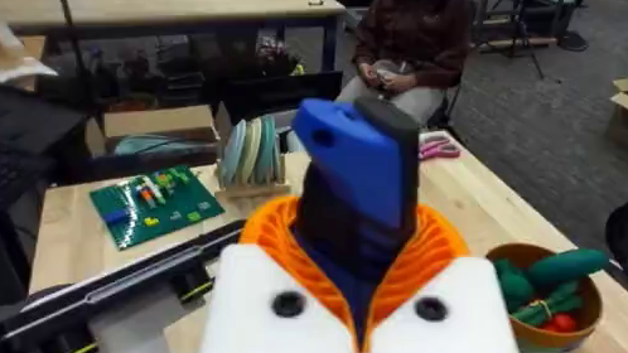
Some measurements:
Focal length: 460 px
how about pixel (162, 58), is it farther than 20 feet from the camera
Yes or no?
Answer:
no
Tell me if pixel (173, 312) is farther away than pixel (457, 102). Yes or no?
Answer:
no
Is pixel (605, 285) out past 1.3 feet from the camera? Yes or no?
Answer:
yes
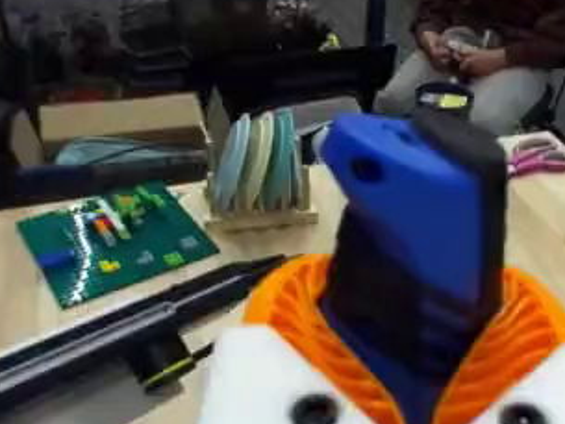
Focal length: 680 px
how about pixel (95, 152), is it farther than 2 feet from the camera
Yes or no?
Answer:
yes
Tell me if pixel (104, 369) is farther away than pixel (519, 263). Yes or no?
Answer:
no
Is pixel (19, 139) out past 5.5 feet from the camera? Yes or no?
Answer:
no
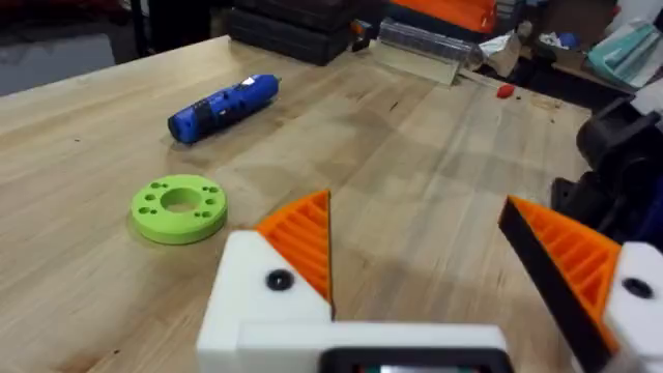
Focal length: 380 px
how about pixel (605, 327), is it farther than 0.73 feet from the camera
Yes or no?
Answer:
no
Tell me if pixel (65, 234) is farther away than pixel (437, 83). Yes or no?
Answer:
no
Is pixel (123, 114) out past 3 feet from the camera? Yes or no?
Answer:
no
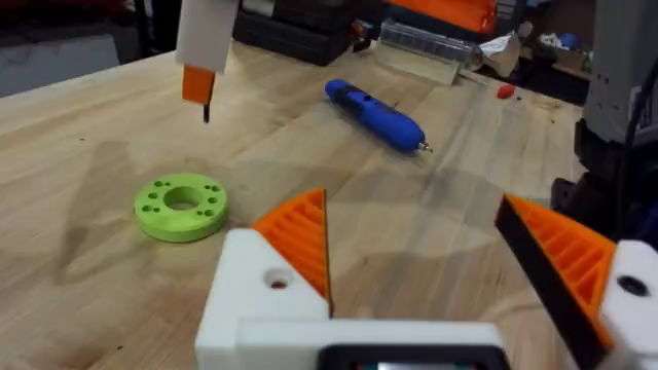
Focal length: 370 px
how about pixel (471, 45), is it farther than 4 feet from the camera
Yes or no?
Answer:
no
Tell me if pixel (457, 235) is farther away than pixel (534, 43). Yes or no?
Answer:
no
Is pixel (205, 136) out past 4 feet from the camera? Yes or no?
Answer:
no
